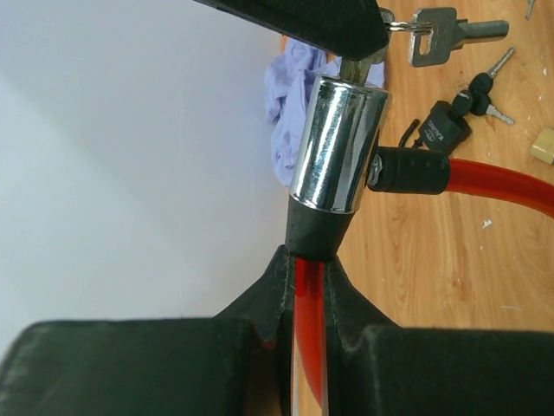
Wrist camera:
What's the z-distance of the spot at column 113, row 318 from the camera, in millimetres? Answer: Around 661 mm.
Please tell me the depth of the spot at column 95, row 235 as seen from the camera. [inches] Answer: That's 26.6 in.
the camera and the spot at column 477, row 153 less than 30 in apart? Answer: Yes.
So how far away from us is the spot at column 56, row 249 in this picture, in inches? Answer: Estimated at 25.5 in.
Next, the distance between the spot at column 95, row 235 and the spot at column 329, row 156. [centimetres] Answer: About 65.3 cm apart.
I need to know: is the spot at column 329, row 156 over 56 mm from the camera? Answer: Yes.
